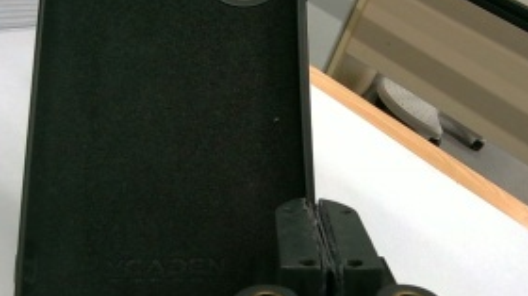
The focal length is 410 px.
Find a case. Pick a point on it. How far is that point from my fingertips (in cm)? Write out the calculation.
Where the fingertips would meet: at (308, 232), depth ≈ 11.2 cm
Case: at (170, 134), depth ≈ 10.7 cm
Forward = object depth - fingertip depth = 10.7 - 11.2 = -0.5 cm
Right of the fingertips ≈ -3.6 cm
Down from the fingertips ≈ -2.6 cm
Distance = √(forward² + right² + down²) = √((-0.5)² + (-3.6)² + (-2.6)²) = 4.5 cm
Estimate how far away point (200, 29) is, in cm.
11.6
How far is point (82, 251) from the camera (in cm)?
9.9
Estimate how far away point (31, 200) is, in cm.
10.1
